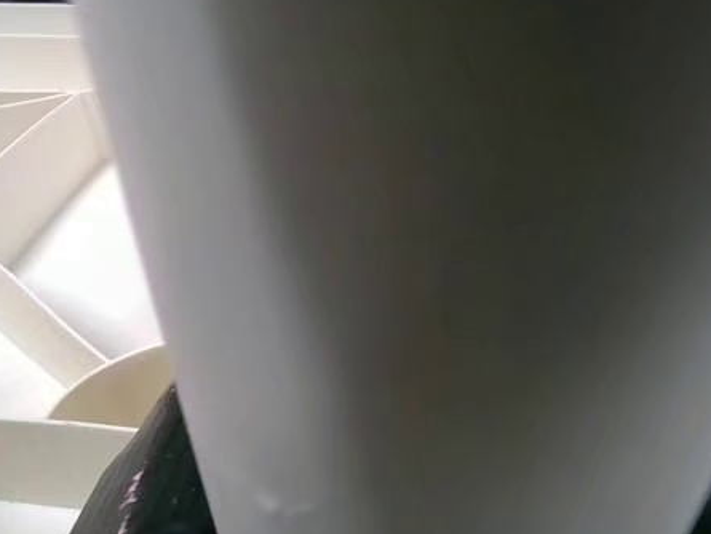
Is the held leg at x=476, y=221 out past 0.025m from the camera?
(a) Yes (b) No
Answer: a
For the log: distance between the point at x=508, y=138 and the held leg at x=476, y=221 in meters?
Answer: 0.007m
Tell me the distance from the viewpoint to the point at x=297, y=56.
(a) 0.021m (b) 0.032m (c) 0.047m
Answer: c
